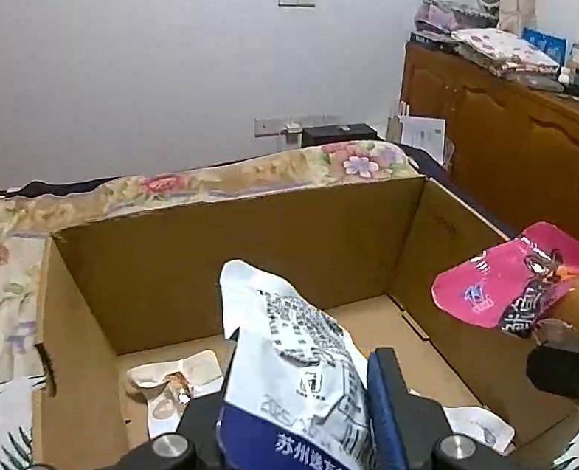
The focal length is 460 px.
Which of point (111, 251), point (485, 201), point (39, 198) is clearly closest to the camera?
point (111, 251)

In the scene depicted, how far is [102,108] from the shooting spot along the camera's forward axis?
1.73m

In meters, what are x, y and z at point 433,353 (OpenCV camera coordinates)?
(0.123, 0.102, 0.366)

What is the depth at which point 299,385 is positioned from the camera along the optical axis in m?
0.10

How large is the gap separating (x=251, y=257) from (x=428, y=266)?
152 mm

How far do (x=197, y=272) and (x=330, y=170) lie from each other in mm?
965

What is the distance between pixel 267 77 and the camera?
194.7 cm

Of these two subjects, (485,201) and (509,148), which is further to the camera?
(485,201)

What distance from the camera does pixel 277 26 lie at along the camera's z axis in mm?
1828

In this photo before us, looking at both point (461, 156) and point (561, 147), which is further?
point (461, 156)

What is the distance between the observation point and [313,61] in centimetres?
197.6

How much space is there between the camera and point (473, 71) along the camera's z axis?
1682 mm

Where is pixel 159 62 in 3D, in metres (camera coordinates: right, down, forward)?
(-0.542, -0.710, 1.726)

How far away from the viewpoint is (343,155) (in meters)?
1.32

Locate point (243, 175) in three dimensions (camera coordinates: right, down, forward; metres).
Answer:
(-0.126, -0.161, 1.215)

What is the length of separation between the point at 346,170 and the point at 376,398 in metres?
1.20

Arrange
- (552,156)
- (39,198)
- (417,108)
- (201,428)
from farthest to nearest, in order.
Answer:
1. (417,108)
2. (552,156)
3. (39,198)
4. (201,428)

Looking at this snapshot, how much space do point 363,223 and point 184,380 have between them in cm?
19.1

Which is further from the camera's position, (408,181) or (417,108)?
(417,108)

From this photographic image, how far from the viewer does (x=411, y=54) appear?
80.65 inches

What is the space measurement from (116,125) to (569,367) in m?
1.94

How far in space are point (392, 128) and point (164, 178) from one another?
124.5 cm

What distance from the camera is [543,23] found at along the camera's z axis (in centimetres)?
165.8
